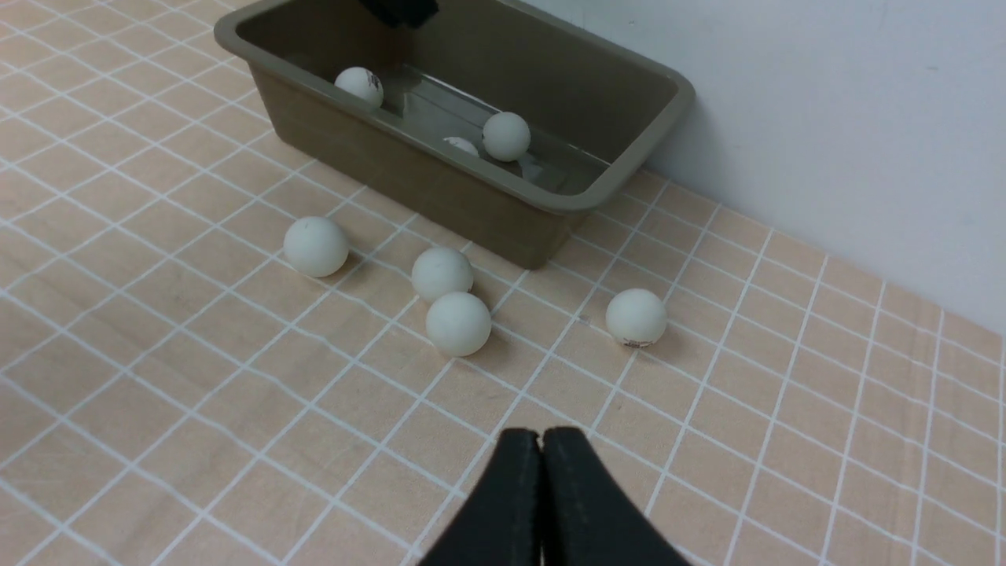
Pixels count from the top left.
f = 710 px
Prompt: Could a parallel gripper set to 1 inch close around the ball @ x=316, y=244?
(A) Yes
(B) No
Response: B

